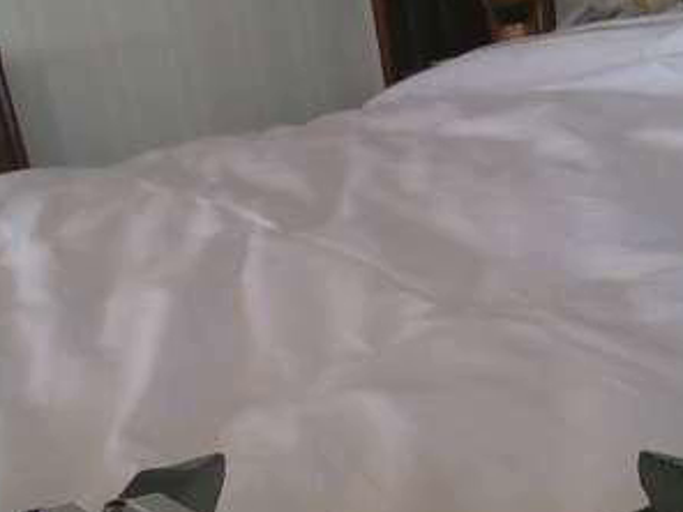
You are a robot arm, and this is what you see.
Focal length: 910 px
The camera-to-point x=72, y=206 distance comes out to 98cm.
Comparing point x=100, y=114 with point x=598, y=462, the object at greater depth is point x=100, y=114.
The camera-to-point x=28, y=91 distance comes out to 336cm.
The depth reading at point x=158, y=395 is 44cm.
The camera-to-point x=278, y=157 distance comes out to 111cm.
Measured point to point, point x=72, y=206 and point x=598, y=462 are 78cm apart.
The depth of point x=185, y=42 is 359cm.
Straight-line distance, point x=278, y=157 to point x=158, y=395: 70cm.
